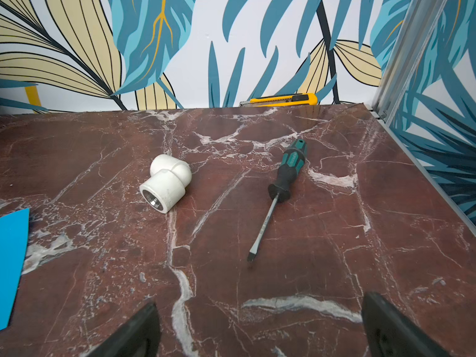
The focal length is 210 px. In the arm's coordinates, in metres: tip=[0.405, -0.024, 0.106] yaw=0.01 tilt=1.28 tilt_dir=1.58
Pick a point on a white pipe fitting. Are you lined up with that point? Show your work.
White pipe fitting: pixel (162, 189)
Where the gripper would land, going straight down: (261, 351)
Error right in the picture ≈ -0.107 m
Error up in the picture ≈ 0.121 m
Picture right, in the arm's axes = (cos(yaw), sin(yaw)) = (cos(0.01), sin(0.01)) = (1.000, 0.010)
Picture up, in the arm's axes = (-sin(yaw), cos(yaw)) = (-0.010, 1.000)
Move = error right × picture right + error up × picture up = -0.107 × (1.000, 0.010) + 0.121 × (-0.010, 1.000) = (-0.108, 0.120) m
Target = tip + move = (0.405, -0.024) + (-0.108, 0.120) = (0.297, 0.096) m
Length of the move = √((-0.108)² + 0.120²) = 0.161 m
Lined up (within 0.02 m)? 0.161 ≥ 0.02, so no
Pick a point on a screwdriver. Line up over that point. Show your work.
Screwdriver: pixel (292, 162)
Where the gripper would land, going straight down: (261, 351)
Error right in the picture ≈ 0.037 m
Error up in the picture ≈ 0.173 m
Picture right, in the arm's axes = (cos(yaw), sin(yaw)) = (cos(0.01), sin(0.01)) = (1.000, 0.010)
Picture up, in the arm's axes = (-sin(yaw), cos(yaw)) = (-0.010, 1.000)
Move = error right × picture right + error up × picture up = 0.037 × (1.000, 0.010) + 0.173 × (-0.010, 1.000) = (0.035, 0.173) m
Target = tip + move = (0.405, -0.024) + (0.035, 0.173) = (0.440, 0.149) m
Length of the move = √(0.035² + 0.173²) = 0.177 m
Already lined up (within 0.02 m)? 0.177 ≥ 0.02, so no
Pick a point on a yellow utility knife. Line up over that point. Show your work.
Yellow utility knife: pixel (301, 99)
Where the gripper would land, going straight down: (261, 351)
Error right in the picture ≈ 0.075 m
Error up in the picture ≈ 0.383 m
Picture right, in the arm's axes = (cos(yaw), sin(yaw)) = (cos(0.01), sin(0.01)) = (1.000, 0.010)
Picture up, in the arm's axes = (-sin(yaw), cos(yaw)) = (-0.010, 1.000)
Move = error right × picture right + error up × picture up = 0.075 × (1.000, 0.010) + 0.383 × (-0.010, 1.000) = (0.071, 0.384) m
Target = tip + move = (0.405, -0.024) + (0.071, 0.384) = (0.476, 0.360) m
Length of the move = √(0.071² + 0.384²) = 0.391 m
Already lined up (within 0.02 m)? 0.391 ≥ 0.02, so no
